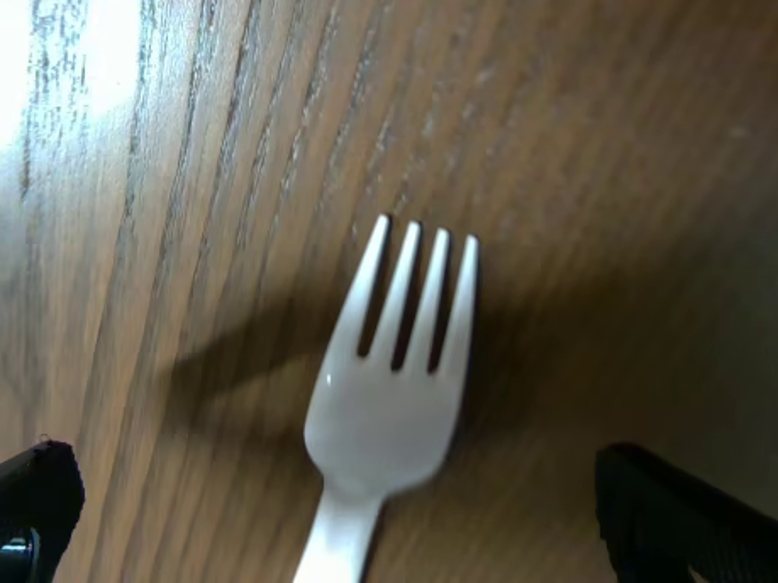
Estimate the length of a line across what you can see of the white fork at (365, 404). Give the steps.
Real size ~ 2.8 cm
Edge pixels: (313, 389), (453, 429)
Size in pixels = sqrt((453 - 313)**2 + (429 - 389)**2) = 146 px
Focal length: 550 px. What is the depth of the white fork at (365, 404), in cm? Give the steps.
Depth = focal length * real size / size in pixels = 550 * 2.8 / 146 = 10.5 cm
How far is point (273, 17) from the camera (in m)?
0.083
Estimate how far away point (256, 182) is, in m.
0.094
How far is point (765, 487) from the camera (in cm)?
11.4
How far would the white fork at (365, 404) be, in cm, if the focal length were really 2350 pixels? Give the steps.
Depth = focal length * real size / size in pixels = 2350 * 2.8 / 146 = 45.1 cm
